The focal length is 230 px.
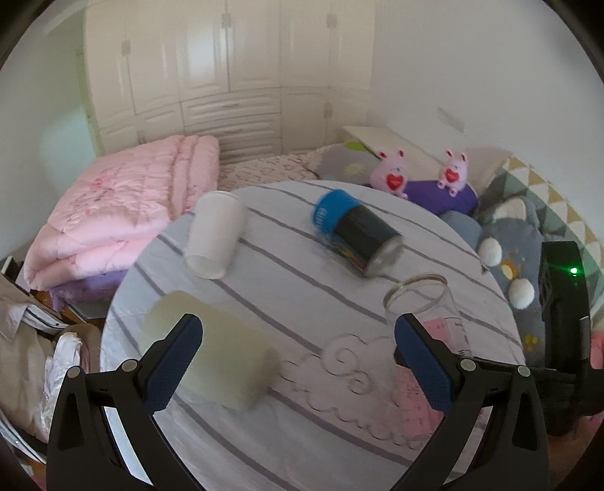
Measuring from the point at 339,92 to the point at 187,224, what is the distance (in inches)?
74.15

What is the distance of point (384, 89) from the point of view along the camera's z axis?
1440mm

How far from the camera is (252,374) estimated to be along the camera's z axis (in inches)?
5.61

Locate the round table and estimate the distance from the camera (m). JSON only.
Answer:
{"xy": [287, 302], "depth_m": 0.249}

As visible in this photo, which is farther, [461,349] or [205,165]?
[205,165]

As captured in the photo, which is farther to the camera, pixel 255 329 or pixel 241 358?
pixel 255 329

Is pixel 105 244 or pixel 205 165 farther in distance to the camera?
pixel 205 165

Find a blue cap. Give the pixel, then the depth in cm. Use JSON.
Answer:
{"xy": [336, 210], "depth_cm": 27.7}

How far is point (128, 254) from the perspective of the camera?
0.655 metres

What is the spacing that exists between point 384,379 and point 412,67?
1.773m

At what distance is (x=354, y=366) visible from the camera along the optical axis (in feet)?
0.646

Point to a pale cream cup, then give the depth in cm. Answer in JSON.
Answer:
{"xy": [215, 358], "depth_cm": 14.4}

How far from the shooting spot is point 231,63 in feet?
4.173

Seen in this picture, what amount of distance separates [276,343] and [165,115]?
6.344 ft

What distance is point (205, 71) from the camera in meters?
1.258

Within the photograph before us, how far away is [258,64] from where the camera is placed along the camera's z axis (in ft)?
4.359

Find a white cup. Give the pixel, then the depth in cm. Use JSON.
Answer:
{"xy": [212, 237], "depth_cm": 24.9}

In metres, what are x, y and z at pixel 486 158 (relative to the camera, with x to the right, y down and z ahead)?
(0.951, -0.455, 0.813)

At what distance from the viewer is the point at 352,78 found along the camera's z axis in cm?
153.6

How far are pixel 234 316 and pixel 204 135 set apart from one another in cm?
183.5

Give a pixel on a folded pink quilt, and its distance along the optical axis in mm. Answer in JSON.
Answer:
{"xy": [120, 211], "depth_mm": 640}

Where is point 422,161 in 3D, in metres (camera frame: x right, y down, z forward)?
(0.721, -0.504, 1.132)
